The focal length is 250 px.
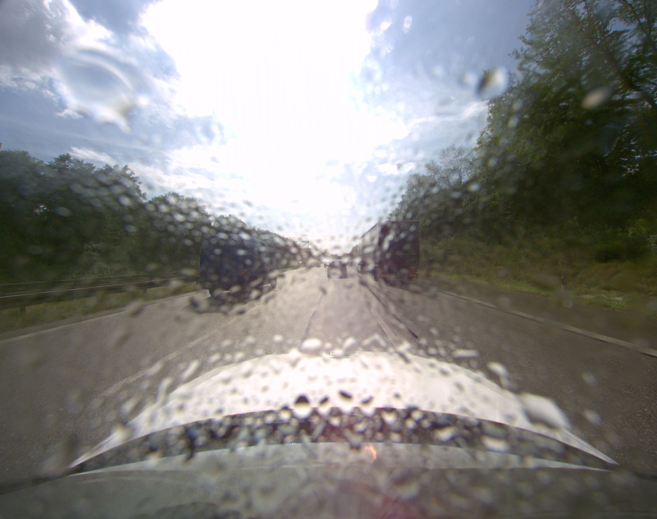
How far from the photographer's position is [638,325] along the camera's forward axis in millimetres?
5378

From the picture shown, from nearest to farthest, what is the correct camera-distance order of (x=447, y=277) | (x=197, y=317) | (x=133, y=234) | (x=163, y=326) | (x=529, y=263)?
(x=163, y=326)
(x=197, y=317)
(x=529, y=263)
(x=447, y=277)
(x=133, y=234)

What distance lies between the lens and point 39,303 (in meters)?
6.59

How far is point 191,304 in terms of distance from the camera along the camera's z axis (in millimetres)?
8872

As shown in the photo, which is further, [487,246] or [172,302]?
[487,246]

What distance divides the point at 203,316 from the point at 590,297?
12.7 meters

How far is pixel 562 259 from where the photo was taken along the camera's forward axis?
44.3ft

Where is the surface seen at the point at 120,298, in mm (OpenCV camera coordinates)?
(-7748, 1441, 8948)

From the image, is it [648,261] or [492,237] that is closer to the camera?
[648,261]

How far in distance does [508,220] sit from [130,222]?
65224mm

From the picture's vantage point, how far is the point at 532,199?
2096 centimetres

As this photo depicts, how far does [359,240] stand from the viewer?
2880 centimetres

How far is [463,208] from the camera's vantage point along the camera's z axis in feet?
87.8

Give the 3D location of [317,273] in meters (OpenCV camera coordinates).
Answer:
(-1.75, 1.77, 27.81)

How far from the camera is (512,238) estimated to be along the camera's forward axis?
20343 millimetres

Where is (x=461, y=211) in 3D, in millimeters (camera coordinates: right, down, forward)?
(13912, -4915, 26553)

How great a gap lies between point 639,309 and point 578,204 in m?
13.5

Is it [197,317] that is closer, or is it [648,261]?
[197,317]

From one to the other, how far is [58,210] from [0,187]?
4755 mm

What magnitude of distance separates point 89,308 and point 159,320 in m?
3.02

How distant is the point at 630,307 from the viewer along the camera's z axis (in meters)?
7.02

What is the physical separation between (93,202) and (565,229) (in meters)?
52.1

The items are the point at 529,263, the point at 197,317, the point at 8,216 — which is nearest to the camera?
the point at 197,317
